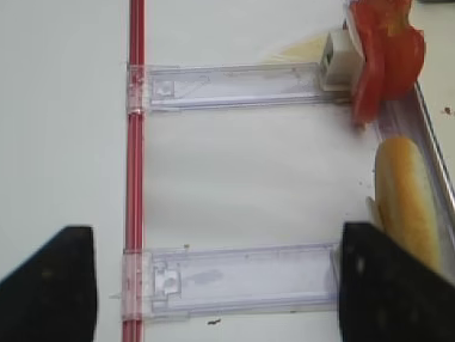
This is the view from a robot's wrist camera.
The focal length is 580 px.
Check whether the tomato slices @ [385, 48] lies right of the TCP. yes
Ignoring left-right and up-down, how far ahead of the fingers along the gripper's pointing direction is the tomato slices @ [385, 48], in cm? about 25.4 cm
